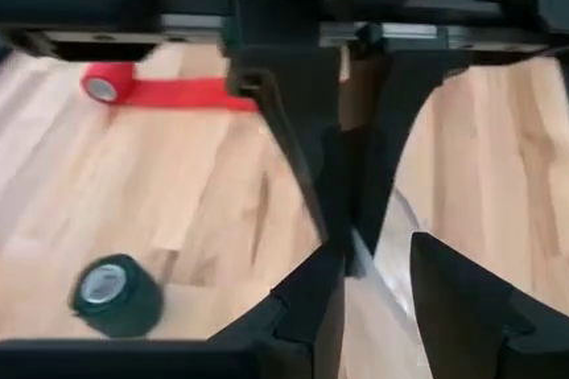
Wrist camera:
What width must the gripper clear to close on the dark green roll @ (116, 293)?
About 6.7 cm across.
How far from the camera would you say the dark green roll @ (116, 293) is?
30.6 cm.
